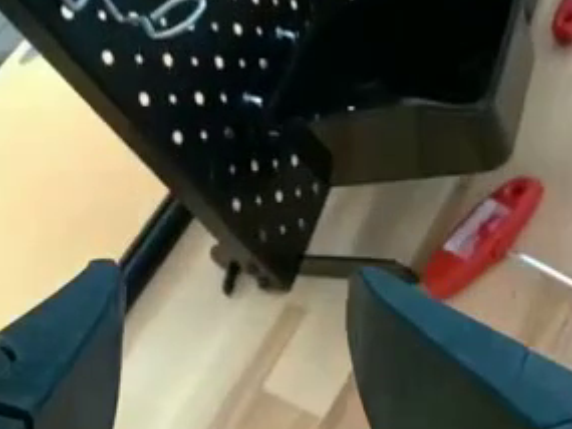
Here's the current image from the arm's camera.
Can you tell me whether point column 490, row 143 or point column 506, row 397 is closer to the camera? Point column 506, row 397
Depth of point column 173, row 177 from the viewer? 306 mm
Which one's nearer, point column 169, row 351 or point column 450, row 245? Point column 450, row 245
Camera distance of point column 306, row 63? 357 mm
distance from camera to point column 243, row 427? 352 mm
